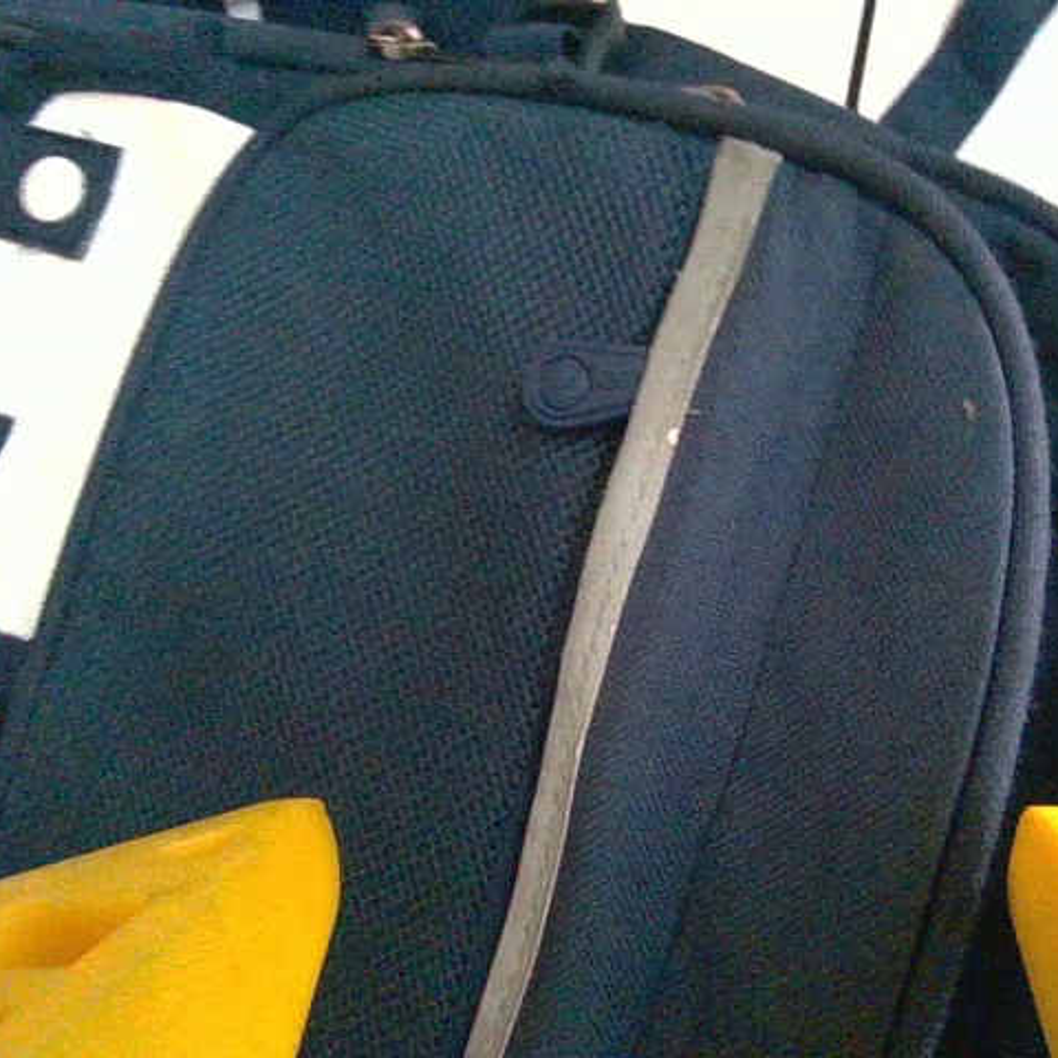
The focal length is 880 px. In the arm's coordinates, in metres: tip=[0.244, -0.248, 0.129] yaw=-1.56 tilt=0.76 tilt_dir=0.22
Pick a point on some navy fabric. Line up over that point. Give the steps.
Navy fabric: pixel (799, 552)
Where the gripper would land: (700, 840)
Gap right in the image: about 0.013 m
Gap up in the image: about 0.038 m
Image right, in the arm's axes = (cos(yaw), sin(yaw)) = (cos(-1.56), sin(-1.56)) = (0.011, -1.000)
Image up, in the arm's axes = (-sin(yaw), cos(yaw)) = (1.000, 0.011)
Move = gap right * image right + gap up * image up = 0.013 * (0.011, -1.000) + 0.038 * (1.000, 0.011) = (0.038, -0.013) m
Target = tip + move = (0.244, -0.248) + (0.038, -0.013) = (0.282, -0.261) m
Length of the move = sqrt(0.038^2 + (-0.013)^2) = 0.040 m
Already lined up (within 0.02 m)? 0.040 >= 0.02, so no
